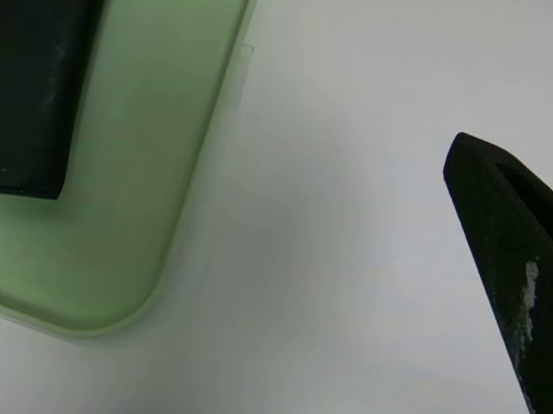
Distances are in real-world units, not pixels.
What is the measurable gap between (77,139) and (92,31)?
47 millimetres

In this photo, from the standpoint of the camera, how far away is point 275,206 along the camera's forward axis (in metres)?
0.270

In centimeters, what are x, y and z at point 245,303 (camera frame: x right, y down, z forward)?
(-1.3, 3.8, 26.2)

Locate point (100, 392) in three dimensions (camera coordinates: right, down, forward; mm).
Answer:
(-69, 73, 253)

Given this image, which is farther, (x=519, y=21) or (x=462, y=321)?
(x=519, y=21)

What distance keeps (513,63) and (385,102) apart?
0.171 ft

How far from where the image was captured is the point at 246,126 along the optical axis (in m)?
0.278

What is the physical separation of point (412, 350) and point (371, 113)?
0.309 ft

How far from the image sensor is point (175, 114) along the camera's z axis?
0.907 feet

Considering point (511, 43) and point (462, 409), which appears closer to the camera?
point (462, 409)

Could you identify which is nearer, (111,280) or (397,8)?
(111,280)

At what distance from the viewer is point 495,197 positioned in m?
0.110

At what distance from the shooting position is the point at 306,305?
0.262 m

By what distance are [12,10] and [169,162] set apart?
3.51 inches

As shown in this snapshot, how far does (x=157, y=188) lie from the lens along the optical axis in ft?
0.884

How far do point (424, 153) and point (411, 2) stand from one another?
0.220 ft

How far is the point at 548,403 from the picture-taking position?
96mm

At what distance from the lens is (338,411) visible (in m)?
0.254

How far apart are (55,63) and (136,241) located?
0.079m

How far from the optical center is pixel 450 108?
0.921 ft

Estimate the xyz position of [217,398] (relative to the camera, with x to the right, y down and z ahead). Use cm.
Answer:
(-2.3, 7.3, 25.3)
